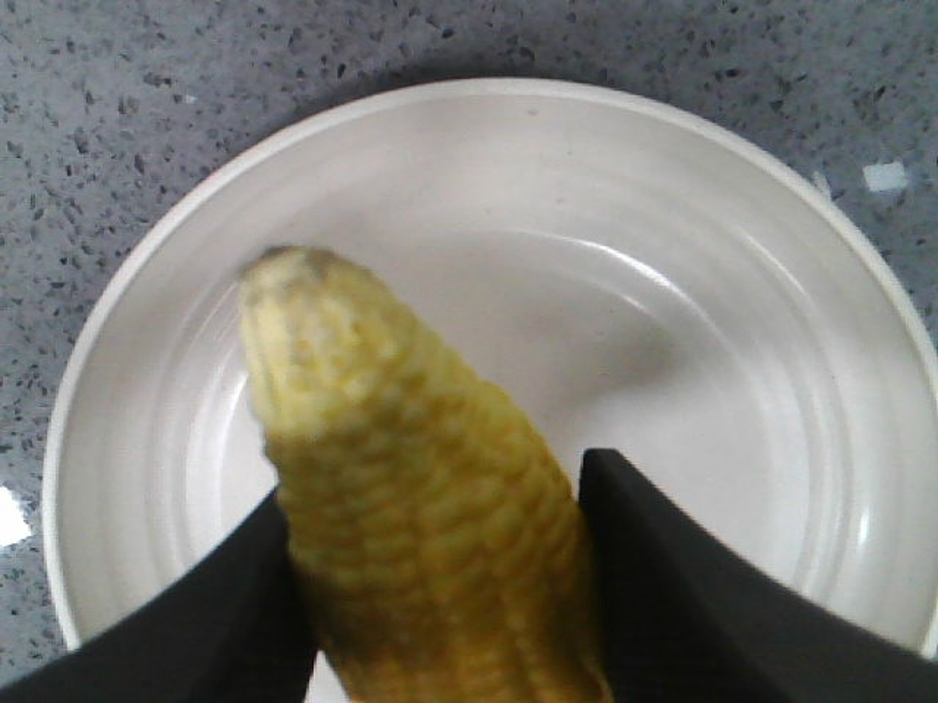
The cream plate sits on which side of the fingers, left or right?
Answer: Right.
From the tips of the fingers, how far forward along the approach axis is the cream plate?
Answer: 5 cm.
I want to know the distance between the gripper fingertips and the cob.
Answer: 3 cm.
